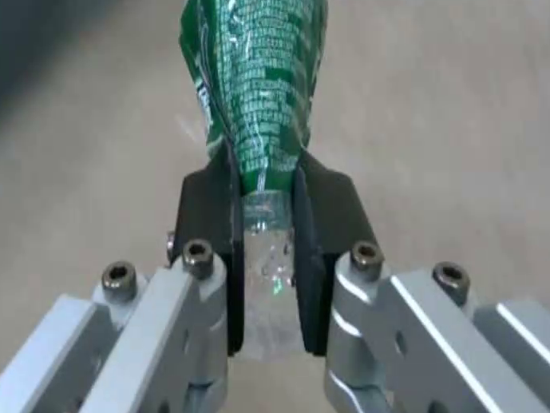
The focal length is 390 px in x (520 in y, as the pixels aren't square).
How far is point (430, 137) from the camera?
495 millimetres

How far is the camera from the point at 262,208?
0.362 ft

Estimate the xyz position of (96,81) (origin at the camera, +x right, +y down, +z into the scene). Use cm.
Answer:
(-34.4, -18.1, 70.9)

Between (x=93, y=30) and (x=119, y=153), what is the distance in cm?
35.0

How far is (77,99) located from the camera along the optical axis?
0.676 metres

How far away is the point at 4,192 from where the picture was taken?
537 millimetres

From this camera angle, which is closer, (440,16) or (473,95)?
(473,95)

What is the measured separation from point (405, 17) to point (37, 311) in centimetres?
65.9

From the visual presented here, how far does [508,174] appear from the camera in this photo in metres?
0.444

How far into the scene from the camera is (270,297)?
119 millimetres

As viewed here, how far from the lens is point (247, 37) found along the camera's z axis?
0.114 m

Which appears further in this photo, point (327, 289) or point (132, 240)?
point (132, 240)

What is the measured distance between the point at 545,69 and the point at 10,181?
772mm

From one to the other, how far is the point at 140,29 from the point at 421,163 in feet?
2.103

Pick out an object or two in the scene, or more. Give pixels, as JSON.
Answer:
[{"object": "crushed clear plastic bottle", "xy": [256, 74]}]

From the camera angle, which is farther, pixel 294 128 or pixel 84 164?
pixel 84 164

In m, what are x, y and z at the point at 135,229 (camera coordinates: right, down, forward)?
(-0.171, 0.021, 0.460)

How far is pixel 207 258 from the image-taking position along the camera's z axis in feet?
0.275
